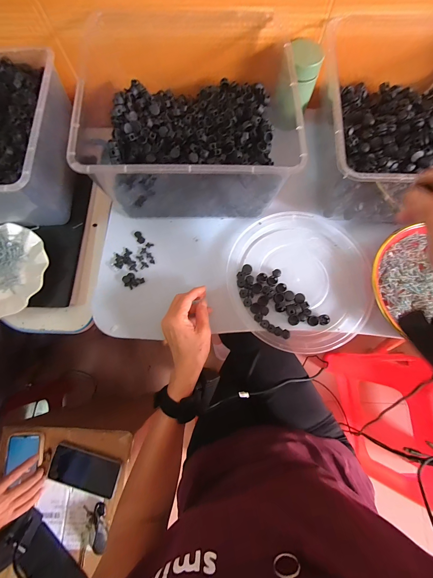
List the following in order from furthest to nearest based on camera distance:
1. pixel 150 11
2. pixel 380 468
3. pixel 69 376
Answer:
pixel 69 376, pixel 380 468, pixel 150 11

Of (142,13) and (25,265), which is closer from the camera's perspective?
(142,13)

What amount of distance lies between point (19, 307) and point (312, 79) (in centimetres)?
65.2

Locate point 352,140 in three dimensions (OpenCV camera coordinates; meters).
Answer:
(0.221, -0.241, 0.395)

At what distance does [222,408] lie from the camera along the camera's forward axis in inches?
17.95

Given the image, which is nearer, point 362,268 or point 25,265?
point 362,268

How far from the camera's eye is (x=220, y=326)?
0.387 metres

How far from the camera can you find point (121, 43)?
40.4cm

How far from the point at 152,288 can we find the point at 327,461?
1.258 feet

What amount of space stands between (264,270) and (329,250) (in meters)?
0.122

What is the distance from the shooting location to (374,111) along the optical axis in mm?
434

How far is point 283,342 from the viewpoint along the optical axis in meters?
0.378

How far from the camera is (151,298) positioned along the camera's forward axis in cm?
39.9

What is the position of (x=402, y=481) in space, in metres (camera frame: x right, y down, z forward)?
(0.505, 0.523, 0.661)

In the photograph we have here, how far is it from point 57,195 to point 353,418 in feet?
3.423

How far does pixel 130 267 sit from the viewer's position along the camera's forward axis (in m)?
0.412

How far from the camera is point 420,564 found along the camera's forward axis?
194 millimetres

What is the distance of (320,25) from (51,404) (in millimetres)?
1252

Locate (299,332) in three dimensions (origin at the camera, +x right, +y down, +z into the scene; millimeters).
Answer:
(131, 68, 387)

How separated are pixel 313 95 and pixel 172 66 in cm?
27.0

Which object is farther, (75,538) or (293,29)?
(75,538)

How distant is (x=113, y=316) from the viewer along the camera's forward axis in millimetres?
389

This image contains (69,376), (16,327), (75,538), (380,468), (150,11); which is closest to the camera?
(150,11)
